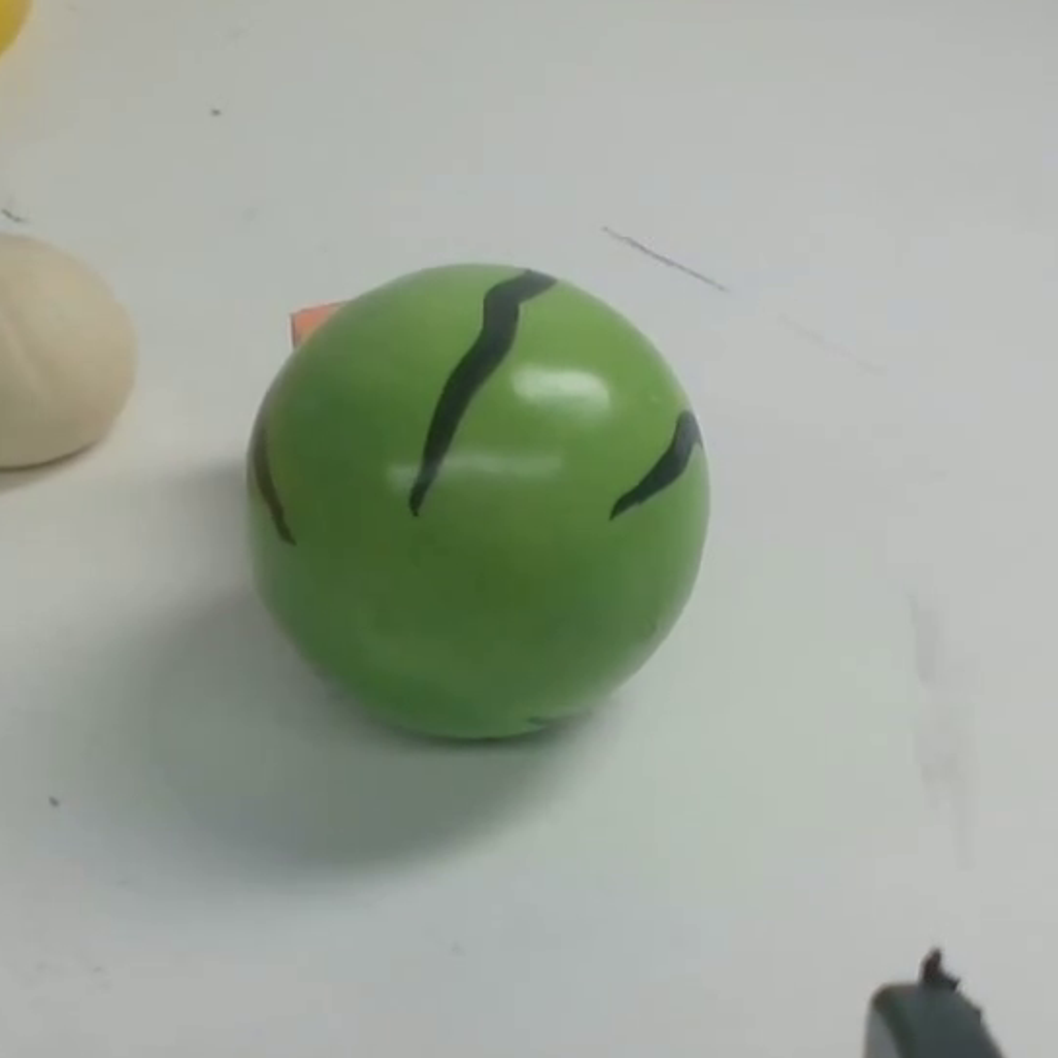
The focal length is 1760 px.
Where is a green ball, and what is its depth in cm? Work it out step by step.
Position in the image: (480, 468)
Edges: (478, 266), (478, 738)
Size in pixels = 738 − 266 = 472 px
True size ≈ 7.4 cm
Distance = focal length × true size / size in pixels = 1760 × 7.4 / 472 = 27.6 cm
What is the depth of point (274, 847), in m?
0.29
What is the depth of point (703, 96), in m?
0.48
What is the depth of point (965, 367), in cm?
38.1
